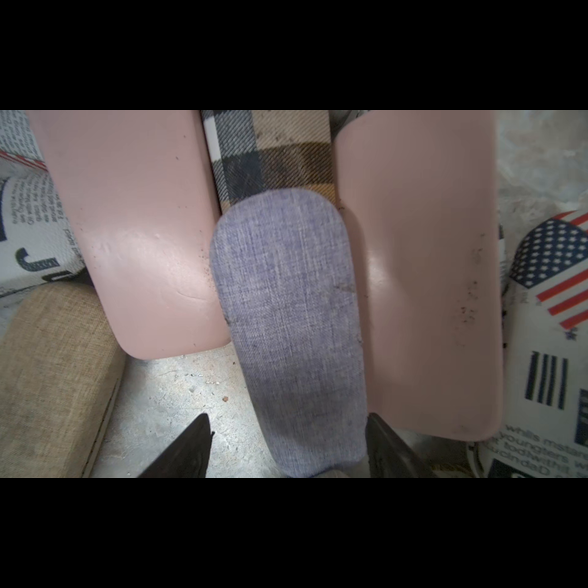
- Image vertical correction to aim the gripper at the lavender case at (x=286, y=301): up
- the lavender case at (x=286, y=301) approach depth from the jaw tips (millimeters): 14
